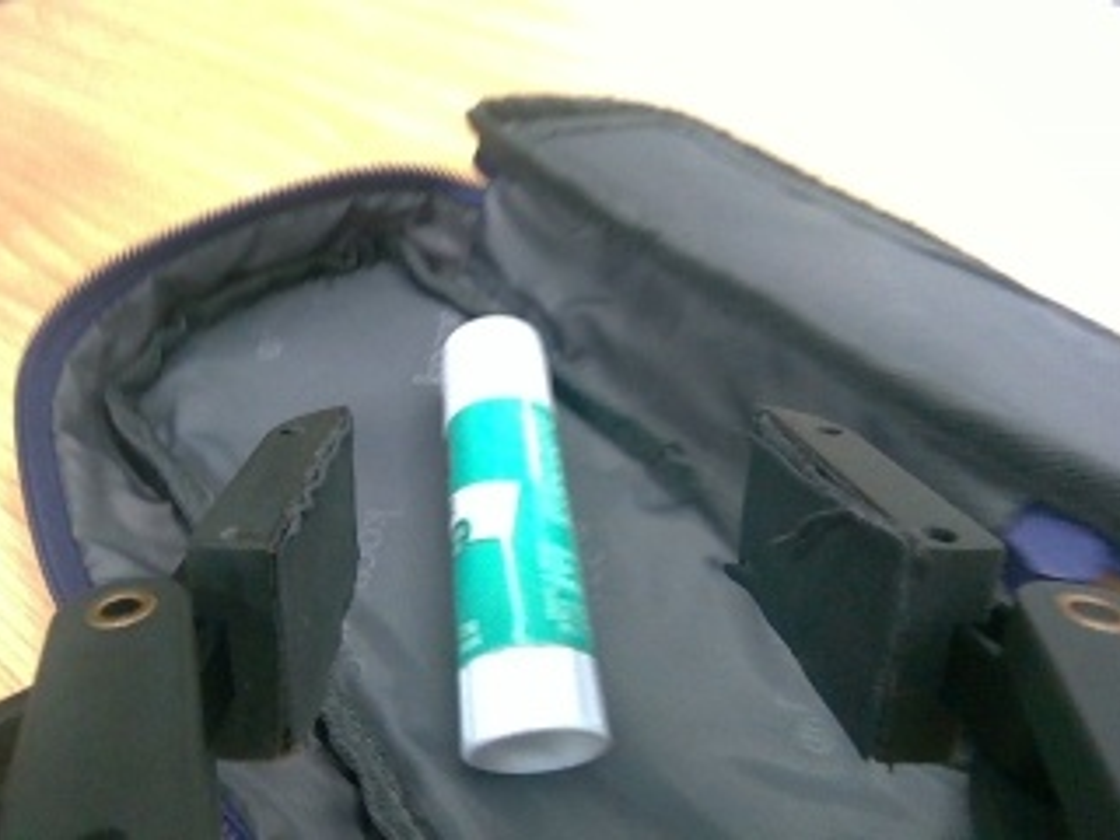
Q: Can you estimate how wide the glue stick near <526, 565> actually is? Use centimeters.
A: about 2.3 cm
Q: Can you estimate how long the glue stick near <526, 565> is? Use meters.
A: about 0.099 m
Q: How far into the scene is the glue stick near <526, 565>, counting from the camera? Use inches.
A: about 5.5 in
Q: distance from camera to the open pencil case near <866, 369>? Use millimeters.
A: about 150 mm
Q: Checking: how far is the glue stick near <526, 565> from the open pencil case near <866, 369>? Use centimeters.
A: about 7.7 cm
